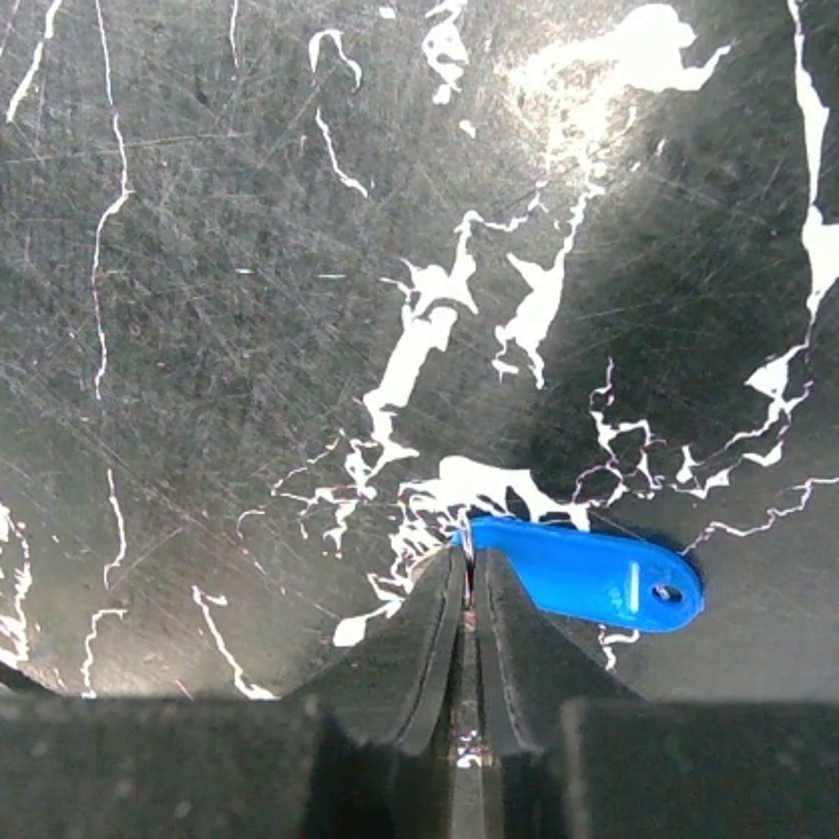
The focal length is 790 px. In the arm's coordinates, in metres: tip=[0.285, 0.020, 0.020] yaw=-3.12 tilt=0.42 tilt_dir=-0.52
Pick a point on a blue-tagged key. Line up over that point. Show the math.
Blue-tagged key: pixel (603, 579)
Going straight down, the gripper lands at: (483, 540)
Error right in the picture: about 0.025 m
Error up in the picture: about -0.001 m
Picture right, in the arm's axes = (cos(yaw), sin(yaw)) = (cos(-3.12), sin(-3.12)) = (-1.000, -0.022)
Picture up, in the arm's axes = (-sin(yaw), cos(yaw)) = (0.022, -1.000)
Move = error right * picture right + error up * picture up = 0.025 * (-1.000, -0.022) + (-0.001) * (0.022, -1.000) = (-0.025, 0.000) m
Target = tip + move = (0.285, 0.020) + (-0.025, 0.000) = (0.260, 0.020) m
Length of the move = sqrt((-0.025)^2 + 0.000^2) = 0.025 m
Lined up before moving (within 0.02 m)? 0.025 >= 0.02, so no
